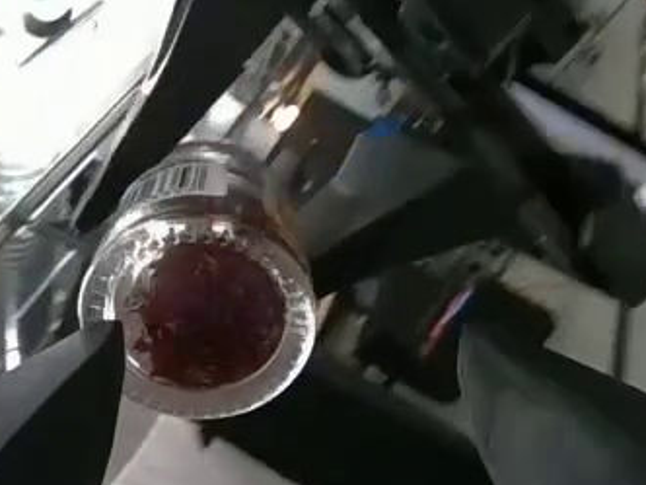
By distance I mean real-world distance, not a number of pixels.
The distance from point (119, 298) to point (139, 61) is 406.6 cm.
The z-distance from the camera to point (61, 115) is 346.7 cm.
The distance between the lens and point (454, 232) is 15.2 cm.
The distance between the lens and point (189, 34) is 12.1 cm.
From the camera's viewpoint, the farther of point (207, 312) and point (232, 480) is point (232, 480).
